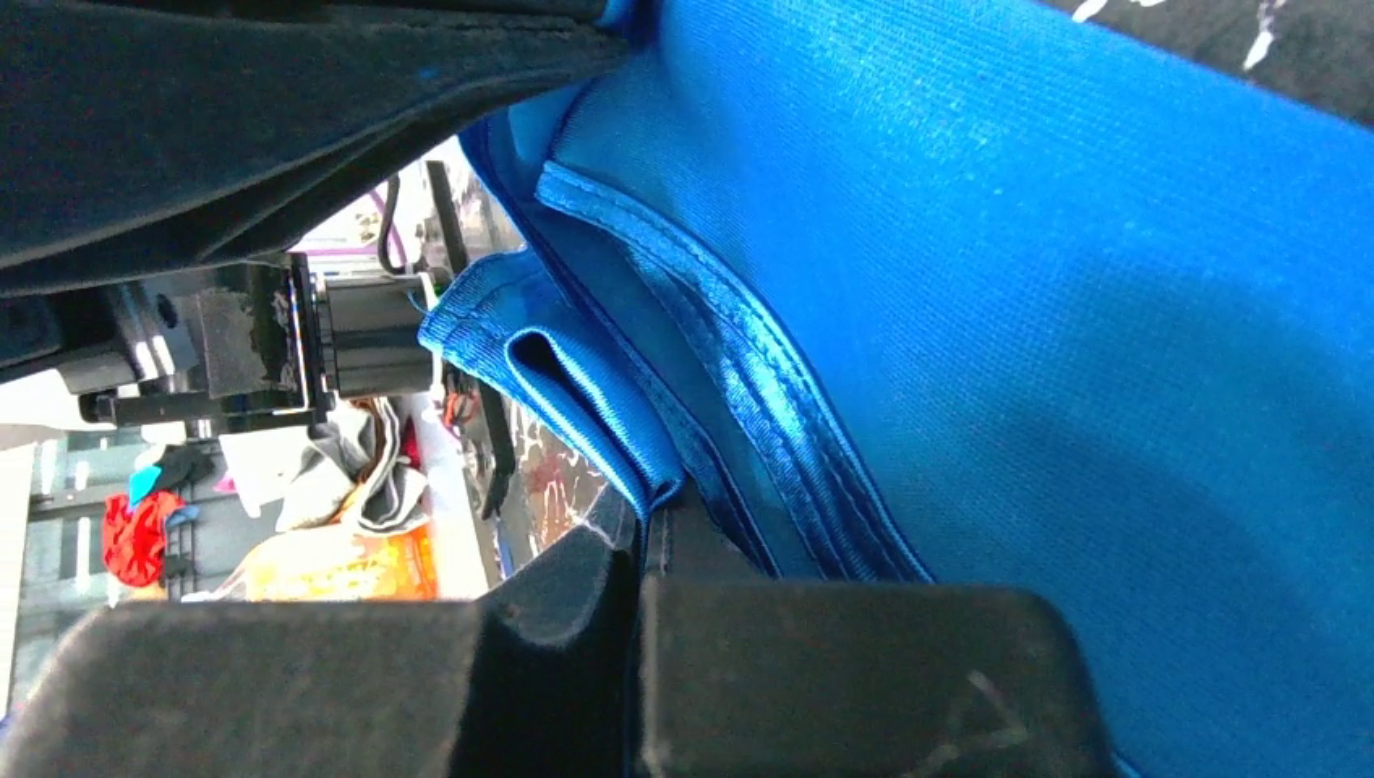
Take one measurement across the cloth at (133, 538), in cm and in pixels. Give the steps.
True size: about 24.2 cm
Endpoints: (121, 580), (146, 496)
Size in pixels = sqrt((146 - 121)^2 + (580 - 496)^2) = 88 px
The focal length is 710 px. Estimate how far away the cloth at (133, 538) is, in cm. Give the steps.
Distance from the camera = focal length * true size / size in pixels = 710 * 24.2 / 88 = 195.2 cm
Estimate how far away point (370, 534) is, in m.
0.61
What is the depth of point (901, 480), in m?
0.10
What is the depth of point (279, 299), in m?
0.31
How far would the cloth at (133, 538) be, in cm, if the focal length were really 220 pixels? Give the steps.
Distance from the camera = focal length * true size / size in pixels = 220 * 24.2 / 88 = 60.5 cm
